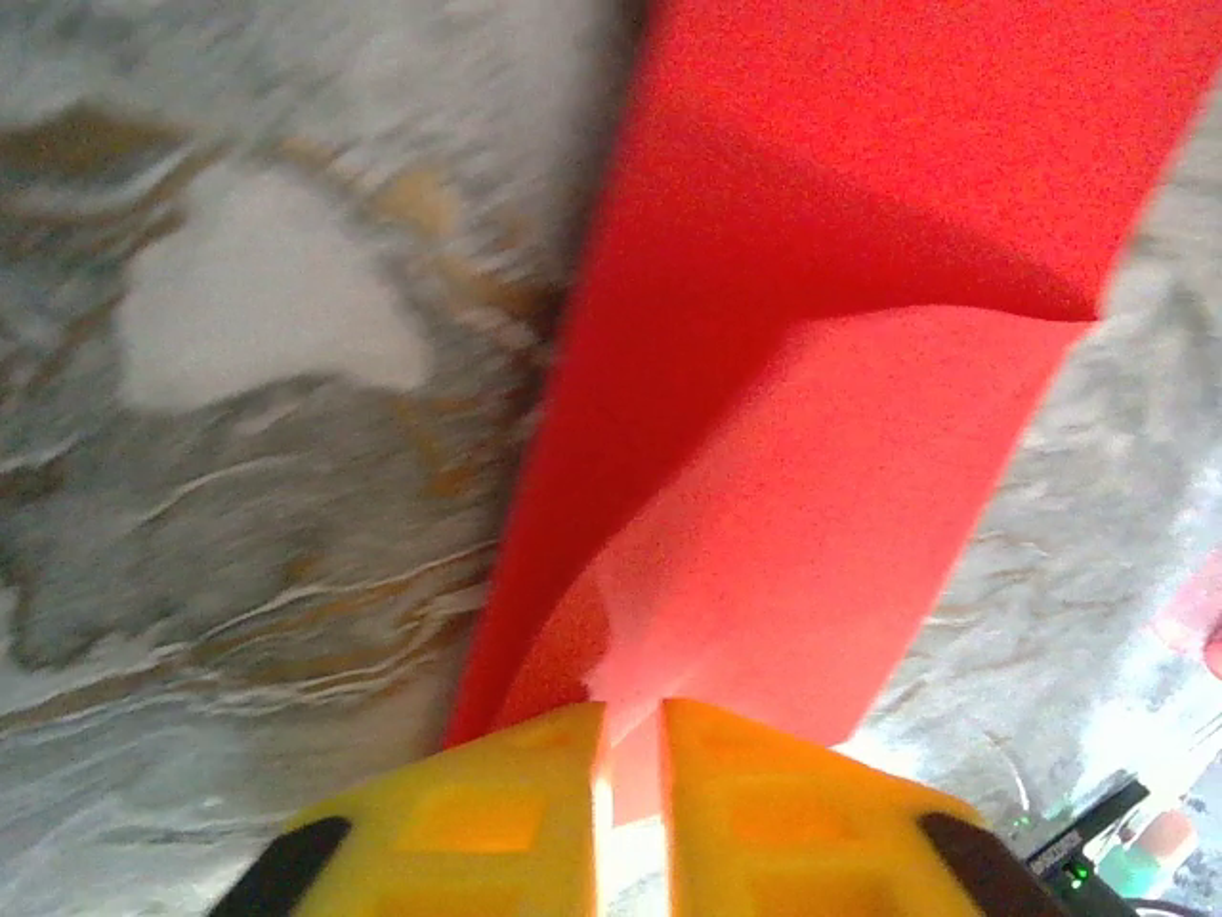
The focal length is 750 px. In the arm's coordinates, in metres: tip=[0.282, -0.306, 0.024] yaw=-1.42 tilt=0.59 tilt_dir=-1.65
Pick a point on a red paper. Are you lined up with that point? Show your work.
Red paper: at (871, 201)
Going straight down, the gripper lands at: (608, 712)
Offset right in the image: about 0.034 m
Offset up in the image: about 0.059 m
Image right, in the arm's axes = (cos(yaw), sin(yaw)) = (cos(-1.42), sin(-1.42)) = (0.150, -0.989)
Image up, in the arm's axes = (-sin(yaw), cos(yaw)) = (0.989, 0.150)
Move = offset right * image right + offset up * image up = 0.034 * (0.150, -0.989) + 0.059 * (0.989, 0.150) = (0.063, -0.025) m
New position = tip + move = (0.282, -0.306) + (0.063, -0.025) = (0.345, -0.331) m
Distance to move = sqrt(0.063^2 + (-0.025)^2) = 0.068 m
Lined up (within 0.02 m)? 0.068 >= 0.02, so no
